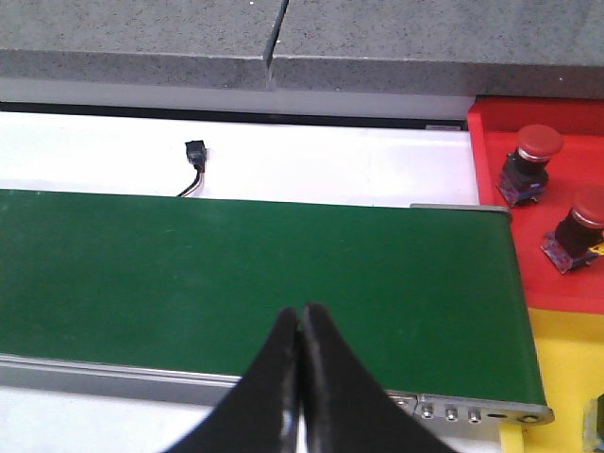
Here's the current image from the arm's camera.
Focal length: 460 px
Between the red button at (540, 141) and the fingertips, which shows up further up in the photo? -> the red button at (540, 141)
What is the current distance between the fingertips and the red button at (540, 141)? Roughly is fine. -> 36 centimeters
